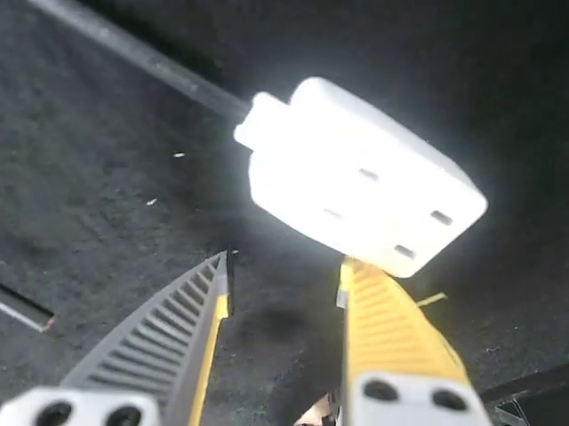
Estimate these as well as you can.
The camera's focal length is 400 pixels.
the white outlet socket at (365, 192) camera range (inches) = 3.9
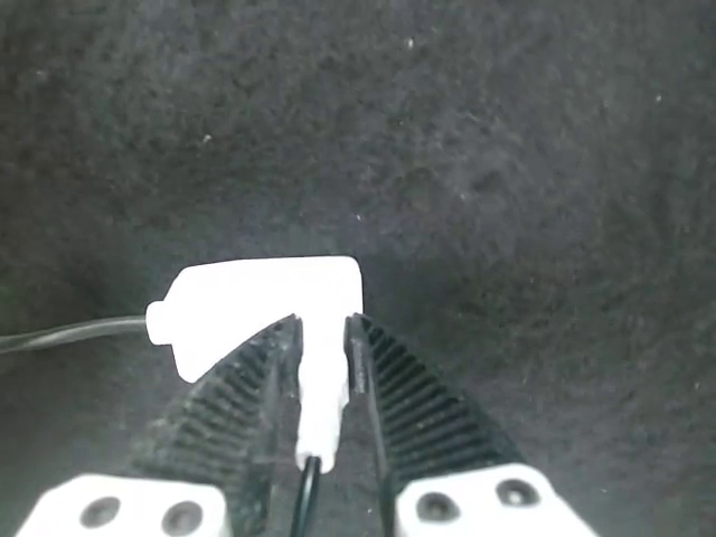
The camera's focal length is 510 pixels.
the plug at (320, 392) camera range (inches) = 4.6
